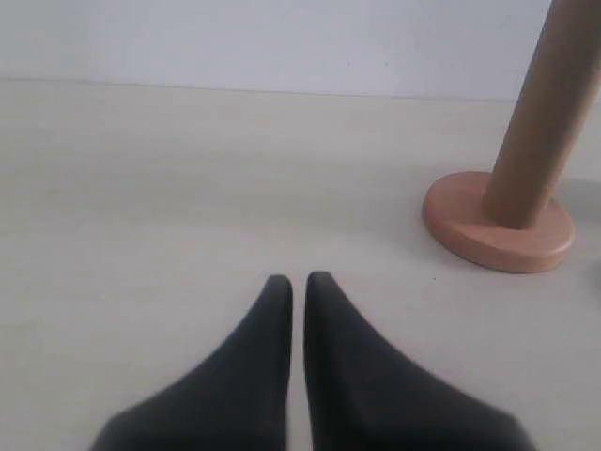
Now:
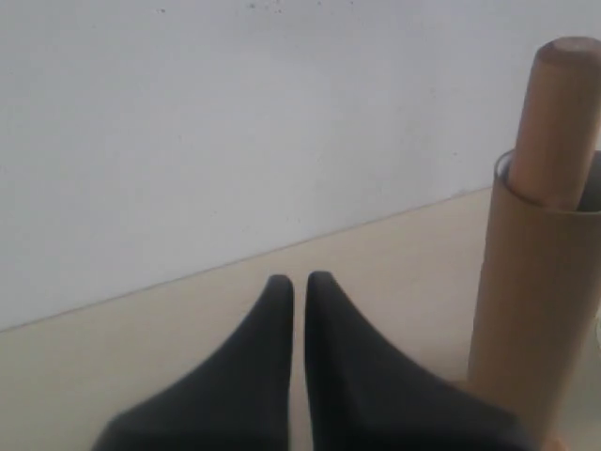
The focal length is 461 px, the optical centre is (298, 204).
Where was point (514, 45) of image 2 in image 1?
out of view
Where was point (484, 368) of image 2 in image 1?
[539, 71]
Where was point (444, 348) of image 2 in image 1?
[489, 168]
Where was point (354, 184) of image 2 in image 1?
[448, 53]
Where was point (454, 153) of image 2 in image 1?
hidden
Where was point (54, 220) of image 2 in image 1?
out of view
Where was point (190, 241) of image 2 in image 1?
[302, 54]
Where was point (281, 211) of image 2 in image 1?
[381, 56]
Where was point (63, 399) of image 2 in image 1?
[183, 122]
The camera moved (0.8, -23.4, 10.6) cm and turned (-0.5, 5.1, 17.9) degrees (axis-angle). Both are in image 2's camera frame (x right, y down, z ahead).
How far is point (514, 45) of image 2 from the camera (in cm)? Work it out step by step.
In image 1: out of view, so can't triangulate
Estimated depth ≈ 49.7 cm
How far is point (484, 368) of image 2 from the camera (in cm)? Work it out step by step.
In image 1: (539, 71)
Lens distortion: small
Corrected for the turn = (539, 71) rotated by (0.5, -5.1, -17.9) degrees = (440, 12)
Parallax in y = 12 - 368 = -356 px
Pixels from centre = 12 - 204 = -192 px
Depth = (focal length · move down - pixels from centre · move ahead) / parallax = (461 · (-23.4) - (-192) · 10.6) / (-356) = (-10787.4 - (-2035.2)) / (-356) = -8752.2 / (-356) = 24.6 cm
